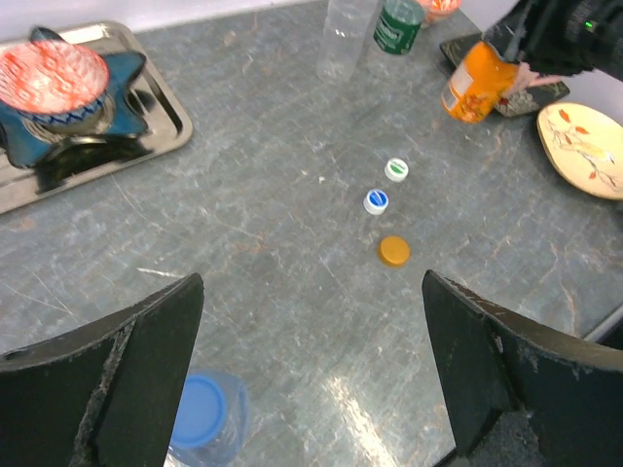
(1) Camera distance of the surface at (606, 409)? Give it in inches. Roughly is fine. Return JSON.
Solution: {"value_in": 2}
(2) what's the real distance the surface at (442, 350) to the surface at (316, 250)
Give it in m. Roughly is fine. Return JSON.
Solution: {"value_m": 0.35}
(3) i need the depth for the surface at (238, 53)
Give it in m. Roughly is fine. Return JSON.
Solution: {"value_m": 0.60}
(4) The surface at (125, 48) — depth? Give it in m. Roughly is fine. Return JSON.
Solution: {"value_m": 0.55}
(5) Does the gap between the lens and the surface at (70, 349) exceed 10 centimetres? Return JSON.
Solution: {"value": false}
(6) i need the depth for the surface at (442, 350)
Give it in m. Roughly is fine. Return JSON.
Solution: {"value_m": 0.13}
